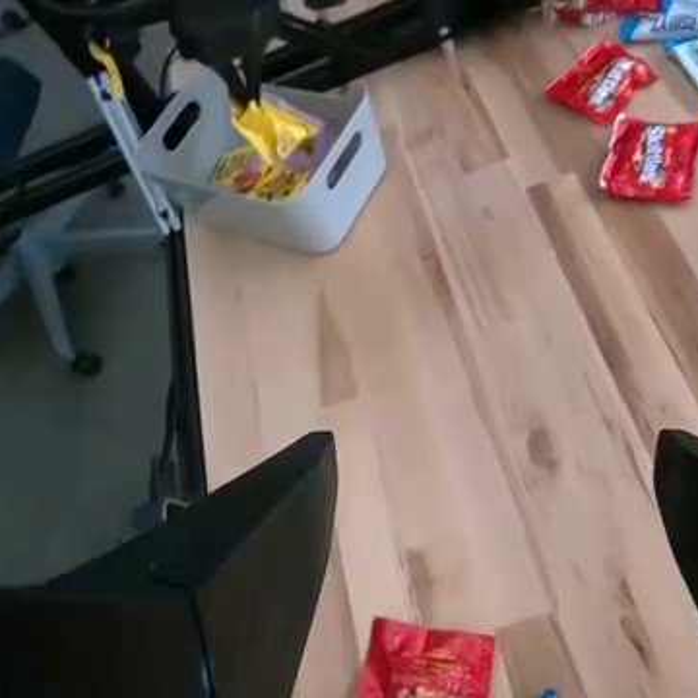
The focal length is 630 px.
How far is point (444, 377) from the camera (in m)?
0.478
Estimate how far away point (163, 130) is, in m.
0.576
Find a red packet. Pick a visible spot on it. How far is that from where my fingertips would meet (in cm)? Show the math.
Where the fingertips would meet: pixel (505, 456), depth ≈ 10.9 cm
Red packet: pixel (429, 662), depth ≈ 38.9 cm
Forward = object depth - fingertip depth = 38.9 - 10.9 = 28.0 cm
Right of the fingertips ≈ -2.0 cm
Down from the fingertips ≈ 17.6 cm
Straight-line distance = sqrt(forward^2 + right^2 + down^2) = sqrt(28.0^2 + (-2.0)^2 + 17.6^2) = 33.1 cm
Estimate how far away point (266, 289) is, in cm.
55.8
